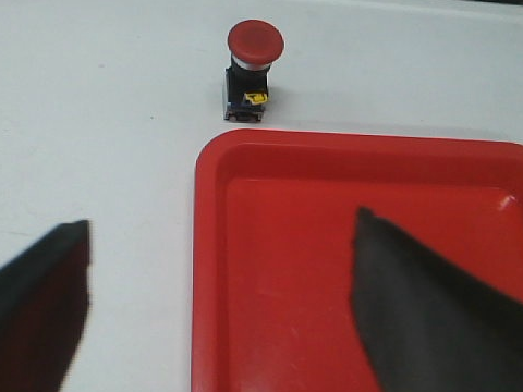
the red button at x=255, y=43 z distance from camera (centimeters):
35.6
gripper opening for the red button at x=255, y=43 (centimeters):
3.8
